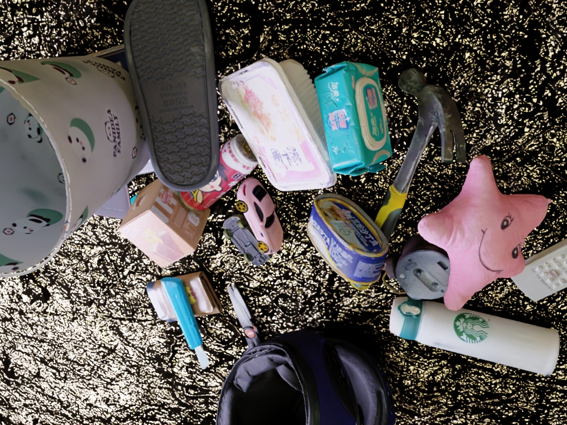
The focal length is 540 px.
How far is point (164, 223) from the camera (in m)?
0.786
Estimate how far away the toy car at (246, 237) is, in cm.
84.2
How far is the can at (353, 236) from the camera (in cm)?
72.9
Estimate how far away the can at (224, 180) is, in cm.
78.7
